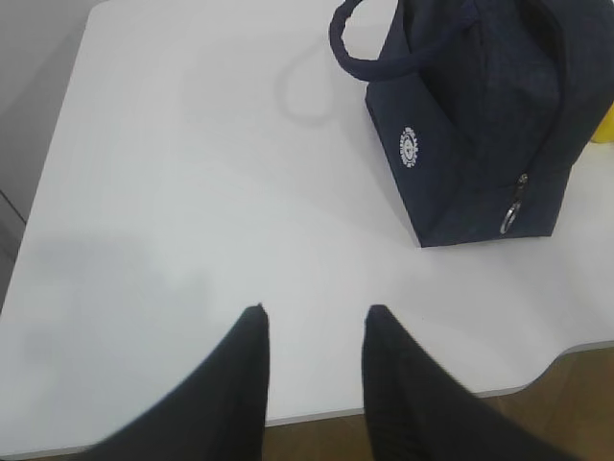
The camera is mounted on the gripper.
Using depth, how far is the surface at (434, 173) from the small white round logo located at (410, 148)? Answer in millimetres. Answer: 43 millimetres
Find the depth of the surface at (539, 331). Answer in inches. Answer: 14.9 inches
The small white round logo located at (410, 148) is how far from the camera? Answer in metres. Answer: 0.422 metres
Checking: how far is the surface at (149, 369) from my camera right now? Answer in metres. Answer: 0.361 metres
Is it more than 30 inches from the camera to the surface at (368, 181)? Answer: no
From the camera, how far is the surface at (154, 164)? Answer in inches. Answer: 19.2 inches
